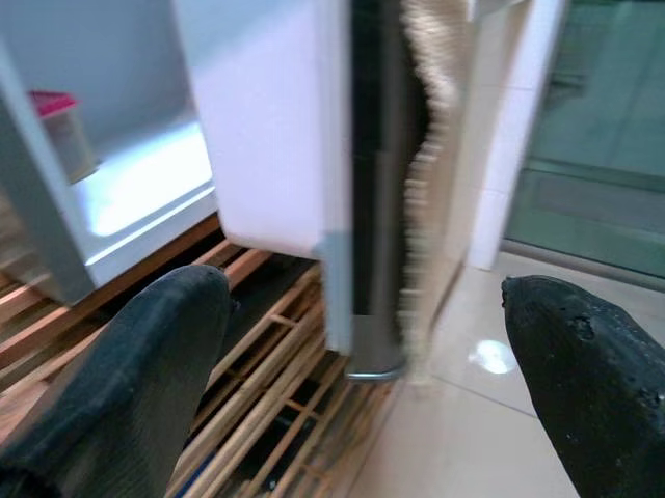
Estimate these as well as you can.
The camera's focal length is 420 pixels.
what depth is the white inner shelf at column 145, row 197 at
33.5 cm.
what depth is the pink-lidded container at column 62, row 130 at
37.2 cm.
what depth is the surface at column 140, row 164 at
37.5 cm.
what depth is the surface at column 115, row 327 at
6.8 cm.
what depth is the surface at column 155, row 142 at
41.6 cm.
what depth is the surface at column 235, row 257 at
37.3 cm.
